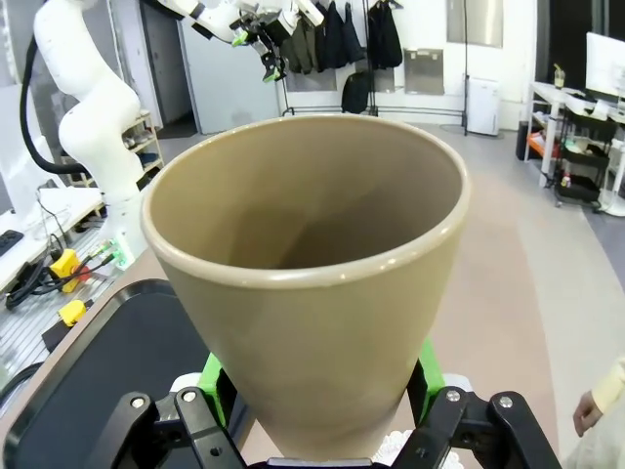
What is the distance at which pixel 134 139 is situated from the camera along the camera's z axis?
2.995 m

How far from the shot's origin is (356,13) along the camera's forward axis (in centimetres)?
305.0

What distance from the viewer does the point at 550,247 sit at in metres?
1.758

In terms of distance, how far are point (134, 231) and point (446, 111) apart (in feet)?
12.079

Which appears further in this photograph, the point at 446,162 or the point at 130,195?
the point at 130,195

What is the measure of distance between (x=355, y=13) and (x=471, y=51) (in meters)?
1.257

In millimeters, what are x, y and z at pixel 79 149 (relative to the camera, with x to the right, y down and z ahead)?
(-433, -181, 537)

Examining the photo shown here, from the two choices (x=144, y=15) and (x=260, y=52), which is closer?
(x=260, y=52)

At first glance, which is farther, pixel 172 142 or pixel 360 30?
pixel 172 142

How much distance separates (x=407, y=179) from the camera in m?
0.102

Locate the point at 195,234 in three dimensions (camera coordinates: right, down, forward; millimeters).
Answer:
(-35, -4, 100)

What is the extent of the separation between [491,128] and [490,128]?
0.011 m

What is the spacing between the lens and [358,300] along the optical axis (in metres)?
0.060

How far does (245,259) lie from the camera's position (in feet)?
0.410

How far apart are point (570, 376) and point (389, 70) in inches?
133.53

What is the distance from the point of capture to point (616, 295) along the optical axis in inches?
53.80

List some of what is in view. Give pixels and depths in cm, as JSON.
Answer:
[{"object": "cup", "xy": [312, 283], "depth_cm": 5.6}]

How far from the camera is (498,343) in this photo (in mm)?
335
